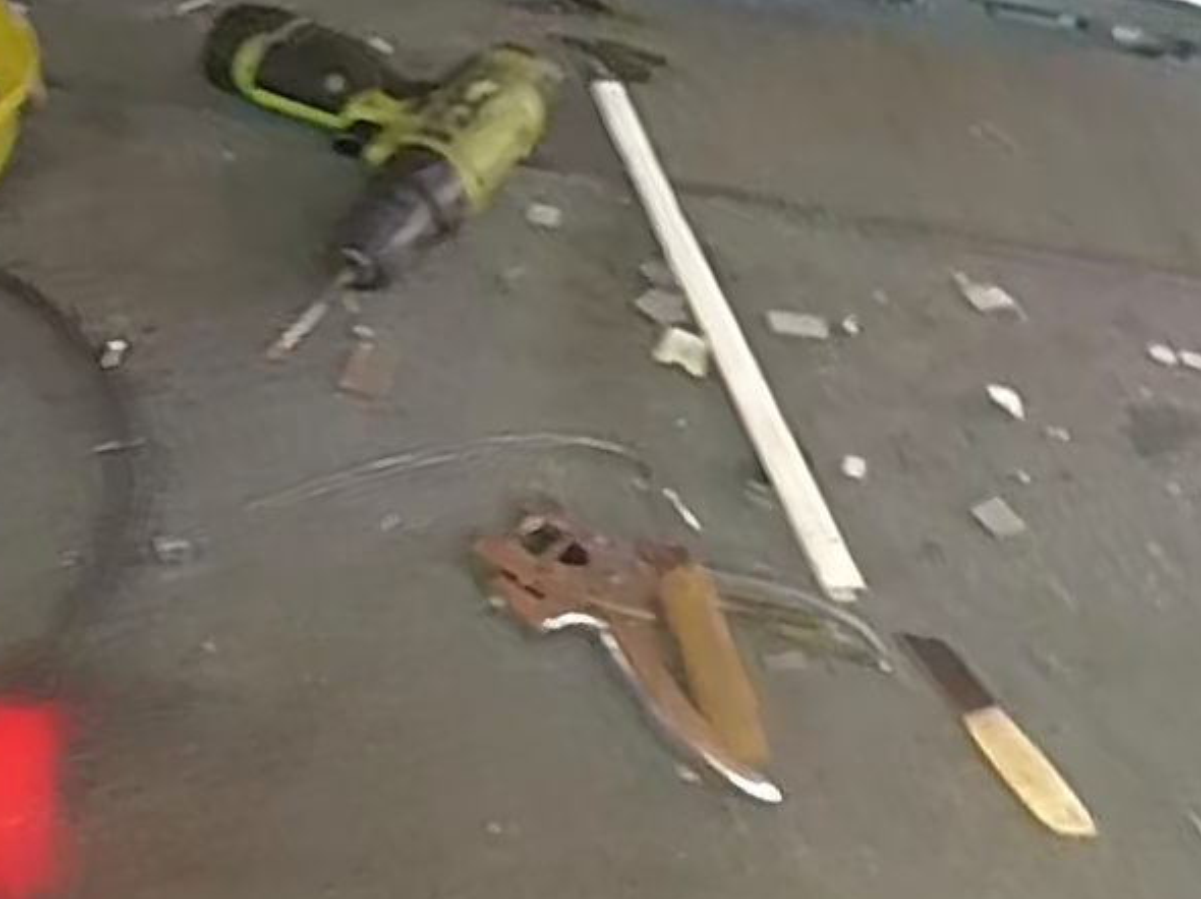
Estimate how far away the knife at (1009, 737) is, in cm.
56.9
